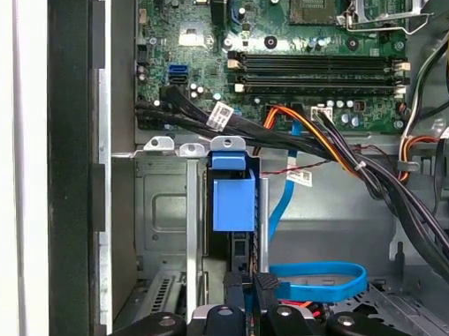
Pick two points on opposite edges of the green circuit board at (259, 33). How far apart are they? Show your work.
Actual size ≈ 24.1 cm
Edges: (139, 32), (403, 36)
Size in the image = √((403 - 139)² + (36 - 32)²) = 264 px
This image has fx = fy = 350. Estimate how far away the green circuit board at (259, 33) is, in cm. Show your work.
Depth = focal length · actual size / size in the image = 350 · 24.1 / 264 = 32.0 cm
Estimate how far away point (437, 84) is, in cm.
33.1
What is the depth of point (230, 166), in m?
0.173
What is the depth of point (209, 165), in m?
0.178
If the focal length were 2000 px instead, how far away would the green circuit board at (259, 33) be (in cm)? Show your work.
Depth = focal length · actual size / size in the image = 2000 · 24.1 / 264 = 182.6 cm
